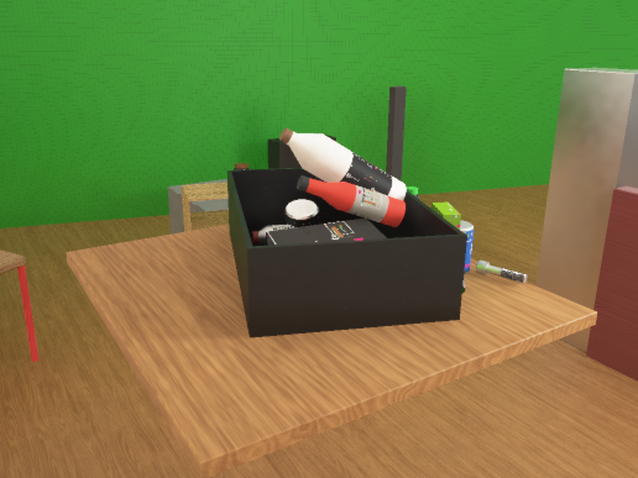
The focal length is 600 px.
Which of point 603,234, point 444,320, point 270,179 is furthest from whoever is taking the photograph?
point 603,234

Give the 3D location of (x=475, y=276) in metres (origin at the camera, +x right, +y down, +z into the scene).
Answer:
(0.351, 0.083, 1.351)

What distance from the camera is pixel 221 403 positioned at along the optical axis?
886 mm

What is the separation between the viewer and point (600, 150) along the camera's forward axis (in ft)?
7.89

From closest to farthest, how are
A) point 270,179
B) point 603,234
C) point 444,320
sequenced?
1. point 444,320
2. point 270,179
3. point 603,234

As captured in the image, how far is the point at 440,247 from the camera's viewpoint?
108.8 centimetres

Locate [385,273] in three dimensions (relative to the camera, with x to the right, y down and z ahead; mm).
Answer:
(119, 62, 1082)

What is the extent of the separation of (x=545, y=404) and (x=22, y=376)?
6.713ft

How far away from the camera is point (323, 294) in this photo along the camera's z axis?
3.515 feet

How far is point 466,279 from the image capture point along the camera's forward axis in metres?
1.33

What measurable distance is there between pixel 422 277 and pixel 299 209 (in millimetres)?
477

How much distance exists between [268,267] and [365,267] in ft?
0.57

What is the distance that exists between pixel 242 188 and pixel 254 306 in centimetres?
59.4

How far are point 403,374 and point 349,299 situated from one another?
181 mm

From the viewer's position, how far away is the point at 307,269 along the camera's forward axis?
1049 millimetres

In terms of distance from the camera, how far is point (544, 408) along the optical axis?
2252mm

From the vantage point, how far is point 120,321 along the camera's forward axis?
112.2 centimetres

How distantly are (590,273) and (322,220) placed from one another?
1455 mm

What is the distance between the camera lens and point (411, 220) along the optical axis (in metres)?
1.35

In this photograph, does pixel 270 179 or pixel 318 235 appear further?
pixel 270 179

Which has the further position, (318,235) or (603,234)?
(603,234)

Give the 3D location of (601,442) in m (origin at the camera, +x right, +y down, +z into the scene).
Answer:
(0.962, 0.694, 2.072)
